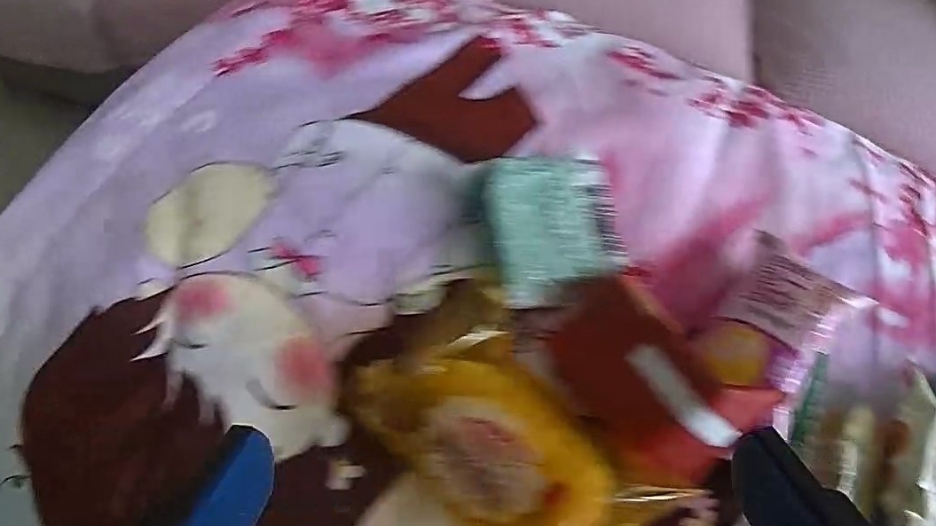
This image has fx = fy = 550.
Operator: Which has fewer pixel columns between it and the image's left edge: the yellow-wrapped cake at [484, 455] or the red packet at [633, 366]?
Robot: the yellow-wrapped cake
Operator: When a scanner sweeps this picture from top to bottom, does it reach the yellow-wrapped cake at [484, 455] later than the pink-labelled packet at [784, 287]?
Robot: yes
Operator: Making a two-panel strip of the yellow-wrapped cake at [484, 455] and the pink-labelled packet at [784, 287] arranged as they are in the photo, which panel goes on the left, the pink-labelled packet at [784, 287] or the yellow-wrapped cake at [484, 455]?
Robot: the yellow-wrapped cake
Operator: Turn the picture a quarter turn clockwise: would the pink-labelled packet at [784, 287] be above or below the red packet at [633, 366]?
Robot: below
